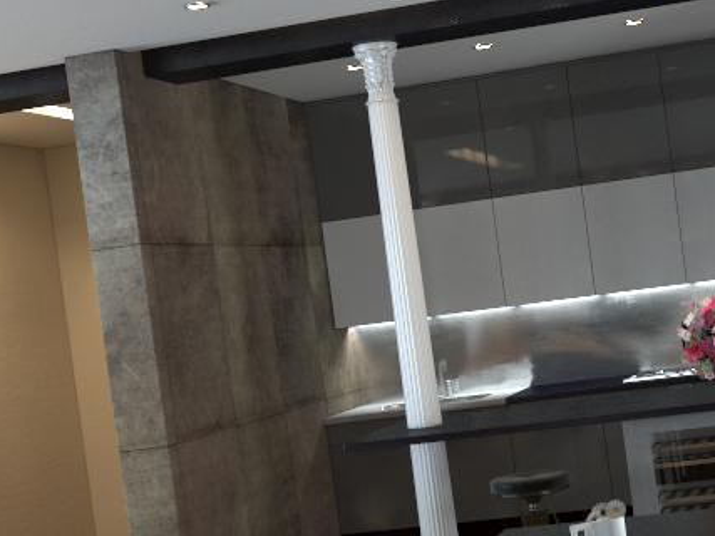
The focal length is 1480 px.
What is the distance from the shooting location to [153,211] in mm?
7709

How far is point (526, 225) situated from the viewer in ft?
31.7

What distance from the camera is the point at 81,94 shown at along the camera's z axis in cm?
762

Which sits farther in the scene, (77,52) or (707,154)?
(707,154)

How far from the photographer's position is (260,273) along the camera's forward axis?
8966mm

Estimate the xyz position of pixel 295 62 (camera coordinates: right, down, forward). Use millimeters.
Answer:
(-314, -1070, 7918)

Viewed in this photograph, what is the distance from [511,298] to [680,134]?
1.53 m

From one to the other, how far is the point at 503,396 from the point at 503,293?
2.31ft

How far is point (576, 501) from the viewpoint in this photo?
9.16 m

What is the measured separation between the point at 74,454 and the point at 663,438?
5.26m

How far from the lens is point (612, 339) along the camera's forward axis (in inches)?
388

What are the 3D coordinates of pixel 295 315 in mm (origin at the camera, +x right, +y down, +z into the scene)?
(-379, 301, 9426)

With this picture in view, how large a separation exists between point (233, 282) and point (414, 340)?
1.44 metres

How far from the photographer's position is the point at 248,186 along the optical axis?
8.98m

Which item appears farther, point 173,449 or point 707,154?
point 707,154

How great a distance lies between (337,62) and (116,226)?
182cm

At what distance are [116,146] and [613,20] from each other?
2820 mm

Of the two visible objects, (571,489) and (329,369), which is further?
(329,369)

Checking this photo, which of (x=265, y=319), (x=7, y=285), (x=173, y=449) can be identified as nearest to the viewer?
(x=173, y=449)

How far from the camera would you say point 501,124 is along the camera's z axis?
9.70 meters

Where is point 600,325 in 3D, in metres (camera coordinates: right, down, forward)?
(1.63, 0.39, 9.88)

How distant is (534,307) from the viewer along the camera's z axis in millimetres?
10019

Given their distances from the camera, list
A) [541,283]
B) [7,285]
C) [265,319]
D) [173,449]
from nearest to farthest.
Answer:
[173,449] → [265,319] → [541,283] → [7,285]
